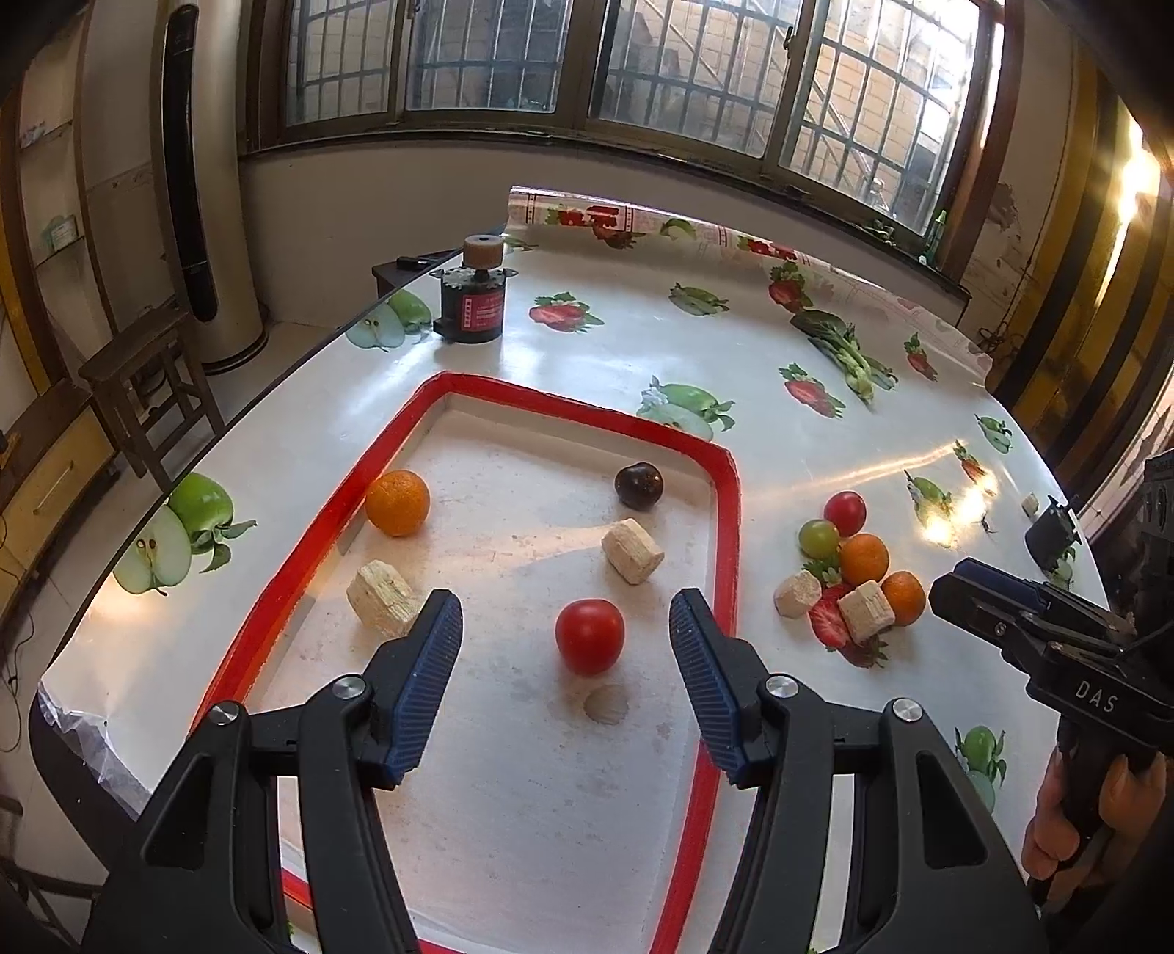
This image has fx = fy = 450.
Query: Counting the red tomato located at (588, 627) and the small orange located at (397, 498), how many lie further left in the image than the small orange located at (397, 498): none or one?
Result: none
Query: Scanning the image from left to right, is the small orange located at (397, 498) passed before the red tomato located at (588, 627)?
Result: yes
